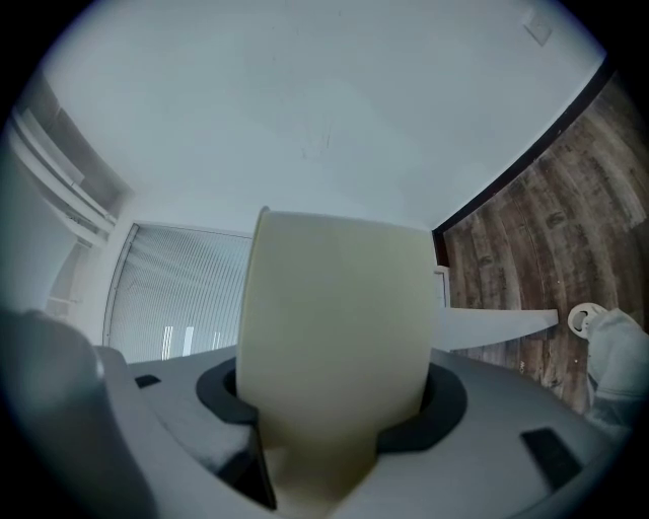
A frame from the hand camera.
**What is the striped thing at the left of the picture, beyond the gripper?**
A window with blinds

**For this image, determine the depth of the spot at x=443, y=266.**
0.819 metres

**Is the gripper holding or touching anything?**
No object is clearly held

**With the cream board @ x=335, y=303 as zero, what's the depth of the spot at x=444, y=291?**
0.718 metres

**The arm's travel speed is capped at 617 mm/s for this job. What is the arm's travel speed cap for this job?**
617 mm/s

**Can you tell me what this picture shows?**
A fisheye view, apparently tilted, of a room with pale walls, a window with blinds and a wood-look floor, with a cream panel and pale grey gripper parts in the foreground.

